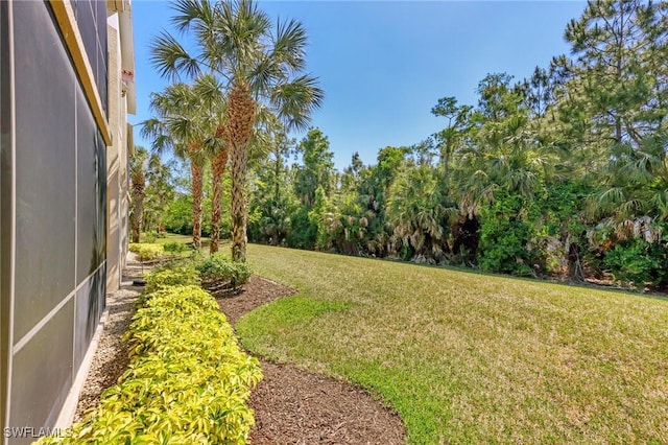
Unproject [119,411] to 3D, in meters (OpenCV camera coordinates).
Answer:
(-1.27, 1.11, 1.74)

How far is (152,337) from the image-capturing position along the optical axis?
2869 mm

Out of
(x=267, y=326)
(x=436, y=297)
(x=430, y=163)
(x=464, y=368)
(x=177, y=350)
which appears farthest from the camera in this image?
(x=430, y=163)

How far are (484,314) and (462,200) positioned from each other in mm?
9938

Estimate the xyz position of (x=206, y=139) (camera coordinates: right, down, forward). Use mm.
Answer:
(-4918, -3191, 11320)

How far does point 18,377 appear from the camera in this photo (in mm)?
1696

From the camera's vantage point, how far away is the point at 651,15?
1441cm

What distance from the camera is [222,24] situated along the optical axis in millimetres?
7332

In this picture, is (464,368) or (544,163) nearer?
(464,368)

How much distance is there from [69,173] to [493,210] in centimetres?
1469

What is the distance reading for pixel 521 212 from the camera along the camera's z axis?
13.2m

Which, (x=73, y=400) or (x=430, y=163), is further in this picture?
(x=430, y=163)

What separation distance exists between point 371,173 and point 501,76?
12.2m

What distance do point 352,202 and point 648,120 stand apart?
15.1m

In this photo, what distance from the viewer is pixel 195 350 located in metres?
2.67

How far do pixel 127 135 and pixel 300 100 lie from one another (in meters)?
7.35

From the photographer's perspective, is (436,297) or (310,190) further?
(310,190)

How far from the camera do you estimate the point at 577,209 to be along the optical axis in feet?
39.7

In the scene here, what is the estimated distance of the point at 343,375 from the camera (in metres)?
3.92

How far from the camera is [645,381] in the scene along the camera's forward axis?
12.4 ft

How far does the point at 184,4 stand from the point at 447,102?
53.8 ft

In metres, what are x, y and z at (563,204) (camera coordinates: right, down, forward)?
(9.55, -0.76, 12.27)

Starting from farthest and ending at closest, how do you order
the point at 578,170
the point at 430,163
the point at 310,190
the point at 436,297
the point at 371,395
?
the point at 310,190, the point at 430,163, the point at 578,170, the point at 436,297, the point at 371,395
